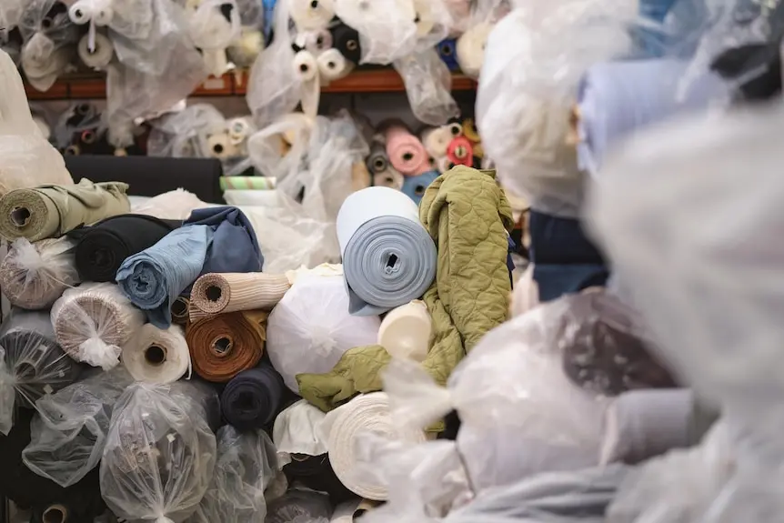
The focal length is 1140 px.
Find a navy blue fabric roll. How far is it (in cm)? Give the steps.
Pixel: (253, 397)
Opposite edges: (229, 423), (277, 373)
Size in pixels = √((277 − 229)² + (423 − 373)²) = 69 px
Actual size ≈ 18.5 cm
Distance = focal length × actual size ÷ size in pixels = 1140 × 18.5 ÷ 69 = 305.7 cm
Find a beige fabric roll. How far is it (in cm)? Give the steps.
Pixel: (236, 293)
Opposite edges: (190, 300), (290, 284)
Size in pixels = √((290 − 190)² + (300 − 284)²) = 101 px
Actual size ≈ 26.5 cm
Distance = focal length × actual size ÷ size in pixels = 1140 × 26.5 ÷ 101 = 299.1 cm
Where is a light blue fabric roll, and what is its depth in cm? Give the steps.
Pixel: (384, 250)
Opposite edges: (376, 187), (390, 308)
Size in pixels = √((390 − 376)² + (308 − 187)²) = 122 px
Actual size ≈ 31.9 cm
Distance = focal length × actual size ÷ size in pixels = 1140 × 31.9 ÷ 122 = 298.1 cm
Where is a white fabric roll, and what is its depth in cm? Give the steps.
Pixel: (315, 328)
Opposite edges: (272, 364), (347, 301)
Size in pixels = √((347 − 272)² + (364 − 301)²) = 98 px
Actual size ≈ 26.5 cm
Distance = focal length × actual size ÷ size in pixels = 1140 × 26.5 ÷ 98 = 308.3 cm
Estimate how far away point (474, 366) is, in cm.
207.0
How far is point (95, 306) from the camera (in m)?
2.918
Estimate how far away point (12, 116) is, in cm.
322.4
